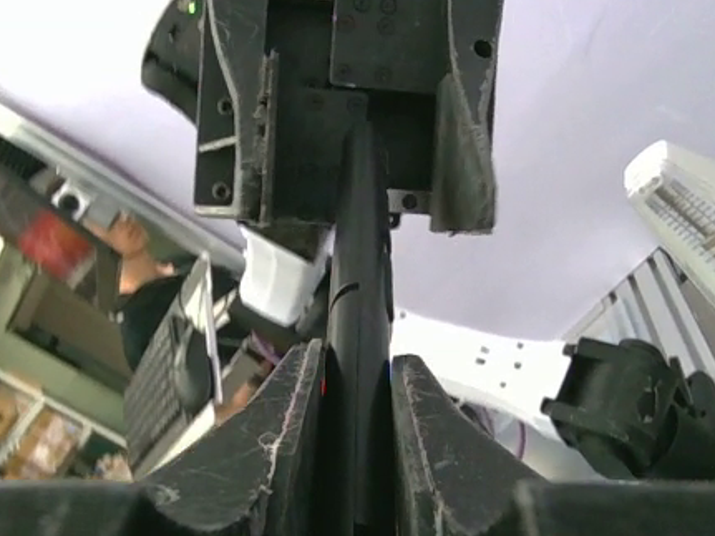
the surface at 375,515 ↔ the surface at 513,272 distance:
0.752 m
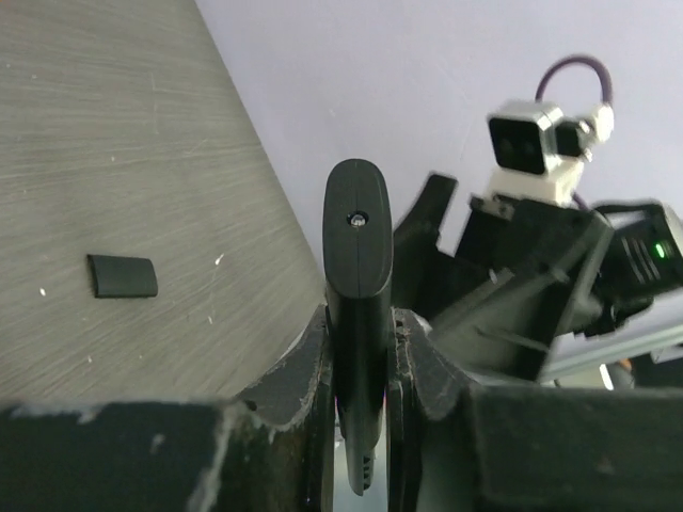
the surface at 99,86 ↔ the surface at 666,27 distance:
0.801 m
